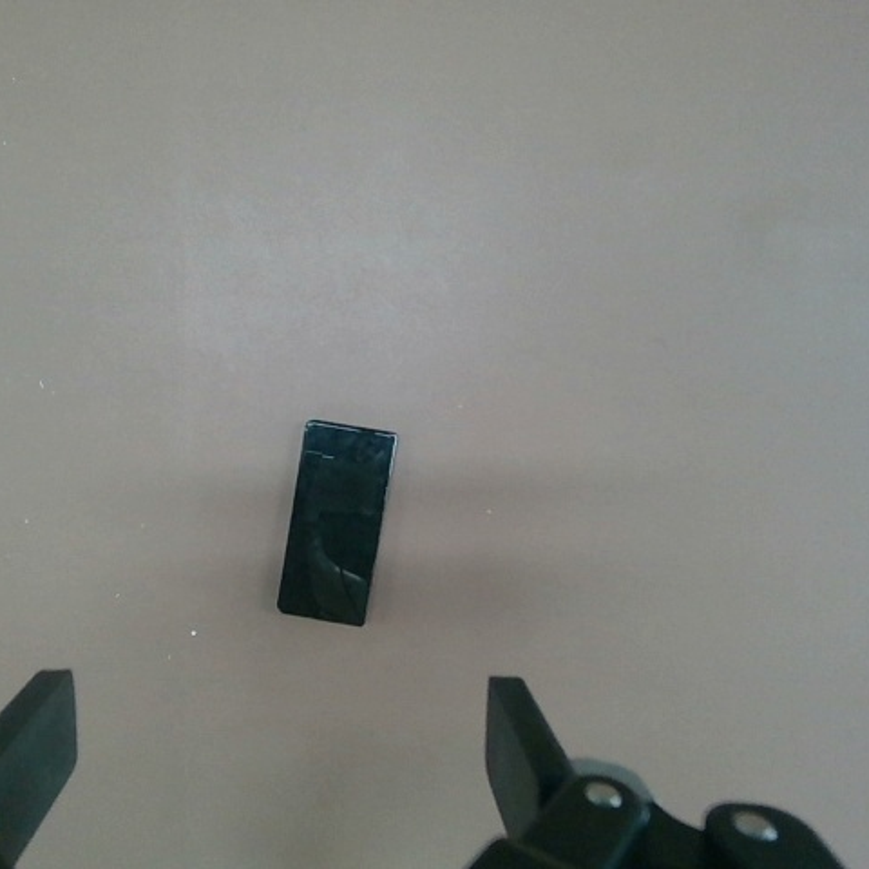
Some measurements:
the phone at (339,522) horizontal side vs hand = Right
approach-axis distance from the fingertips to the phone at (339,522) = 0.385 metres
